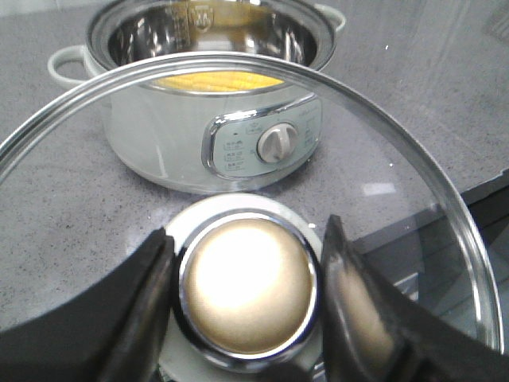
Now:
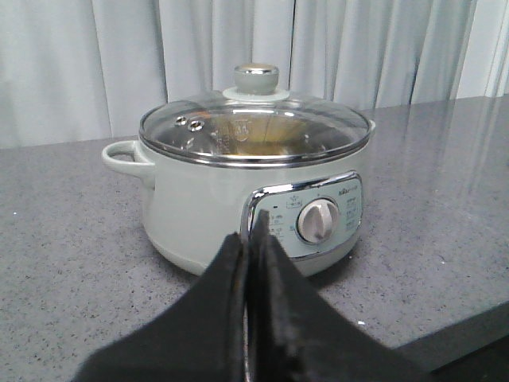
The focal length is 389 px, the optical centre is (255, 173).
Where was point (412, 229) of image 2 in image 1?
[370, 128]
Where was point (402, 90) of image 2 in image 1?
out of view
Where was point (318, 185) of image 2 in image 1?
[278, 111]
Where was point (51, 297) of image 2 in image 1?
[24, 207]
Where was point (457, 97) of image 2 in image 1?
out of view
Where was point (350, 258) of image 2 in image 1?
[308, 161]
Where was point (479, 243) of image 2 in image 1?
[428, 143]
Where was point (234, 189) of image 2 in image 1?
[193, 116]
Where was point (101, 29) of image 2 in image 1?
out of view
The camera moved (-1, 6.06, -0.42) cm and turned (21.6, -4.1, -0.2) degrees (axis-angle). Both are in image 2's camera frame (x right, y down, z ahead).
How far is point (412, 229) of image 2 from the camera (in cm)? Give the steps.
Match in image 1: (370, 128)
Lens distortion: small
Corrected for the turn = (370, 128) rotated by (-21.6, 4.1, 0.2) degrees = (405, 279)
Parallax in y = 279 - 229 = 50 px
Pixels from centre = 279 - 173 = 106 px
Depth = (focal length * move down - pixels from centre * move ahead) / parallax = (389 * 6.06 - 106 * (-0.42)) / 50 = (2357.34 - (-44.52)) / 50 = 2401.86 / 50 = 48.0 cm
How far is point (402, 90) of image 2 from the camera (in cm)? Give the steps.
Match in image 1: out of view, so can't triangulate
Estimated depth ≈ 105.4 cm
